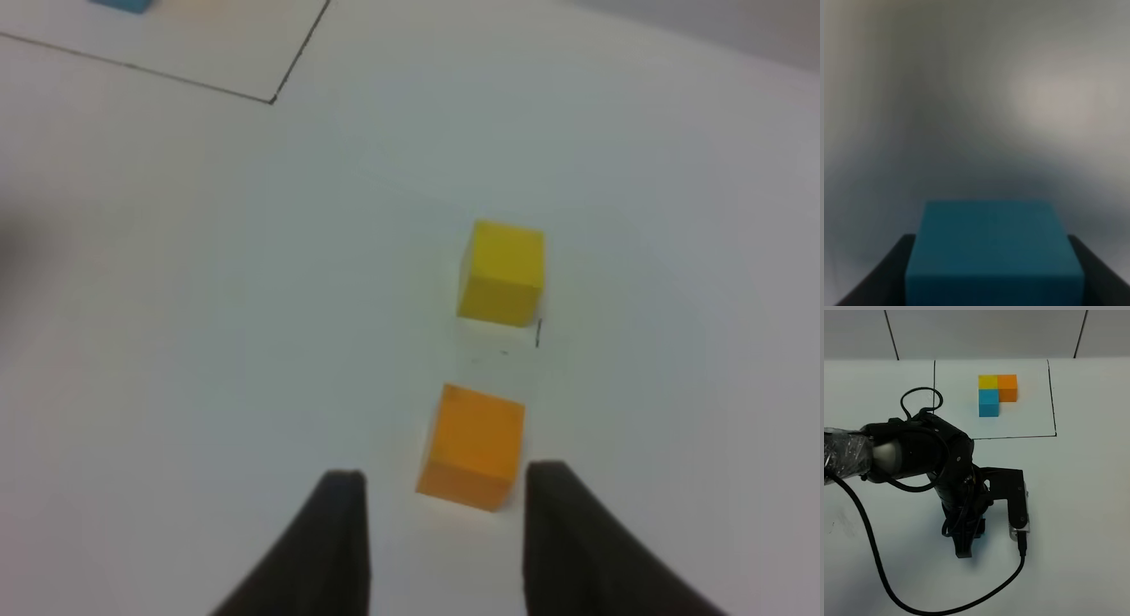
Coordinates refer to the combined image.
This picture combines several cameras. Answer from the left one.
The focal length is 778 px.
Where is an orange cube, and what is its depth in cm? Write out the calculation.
Pixel: (475, 443)
Edges: (461, 502), (489, 394)
Apparent size = sqrt((489 - 461)^2 + (502 - 394)^2) = 112 px
Actual size ≈ 5.4 cm
Distance from the camera = focal length * actual size / apparent size = 778 * 5.4 / 112 = 37.5 cm
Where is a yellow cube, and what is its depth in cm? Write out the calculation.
Pixel: (502, 269)
Edges: (495, 322), (513, 226)
Apparent size = sqrt((513 - 495)^2 + (322 - 226)^2) = 98 px
Actual size ≈ 5.5 cm
Distance from the camera = focal length * actual size / apparent size = 778 * 5.5 / 98 = 43.7 cm
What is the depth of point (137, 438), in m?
0.369
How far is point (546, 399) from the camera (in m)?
0.423
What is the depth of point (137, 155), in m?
0.479
